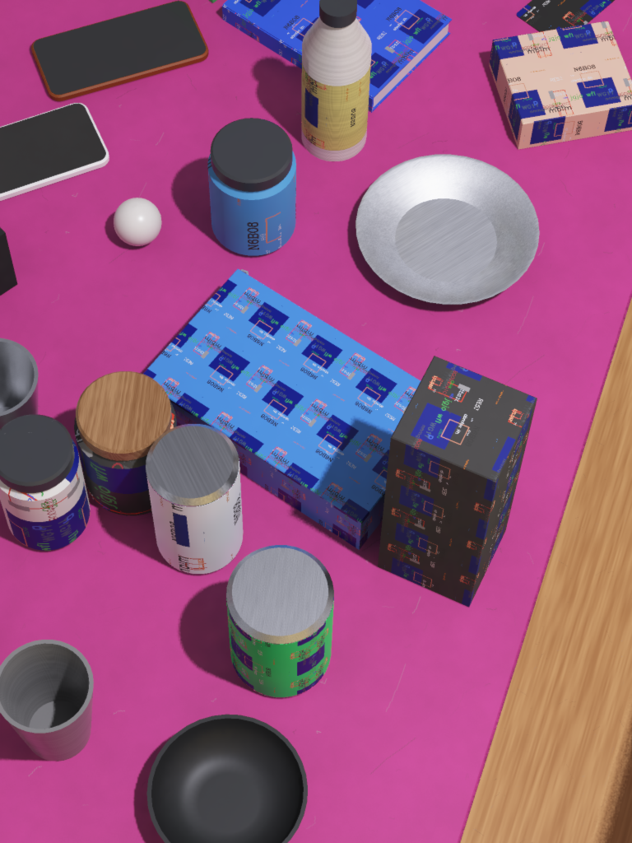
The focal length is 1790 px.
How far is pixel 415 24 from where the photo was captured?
1594 millimetres

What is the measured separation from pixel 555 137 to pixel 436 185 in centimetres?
11.8

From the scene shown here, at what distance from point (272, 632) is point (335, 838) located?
161 mm

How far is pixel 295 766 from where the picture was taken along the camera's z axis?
4.104 feet

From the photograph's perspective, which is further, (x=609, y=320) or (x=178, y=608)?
(x=609, y=320)

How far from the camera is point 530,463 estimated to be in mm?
1399

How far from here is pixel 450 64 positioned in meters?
1.597

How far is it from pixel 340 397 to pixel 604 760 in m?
0.759

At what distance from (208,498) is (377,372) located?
205 millimetres

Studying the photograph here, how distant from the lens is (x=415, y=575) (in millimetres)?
1333

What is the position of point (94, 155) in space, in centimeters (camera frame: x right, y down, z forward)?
(-19.0, -22.8, 153.2)

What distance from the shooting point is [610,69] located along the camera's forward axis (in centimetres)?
155.0

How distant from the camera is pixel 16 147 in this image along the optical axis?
1535 mm

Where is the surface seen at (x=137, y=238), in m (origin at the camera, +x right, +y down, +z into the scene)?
(-0.147, -0.151, 1.471)

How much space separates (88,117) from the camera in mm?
1552

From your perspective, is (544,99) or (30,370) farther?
(544,99)

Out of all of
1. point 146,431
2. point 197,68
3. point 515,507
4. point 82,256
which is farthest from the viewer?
point 197,68
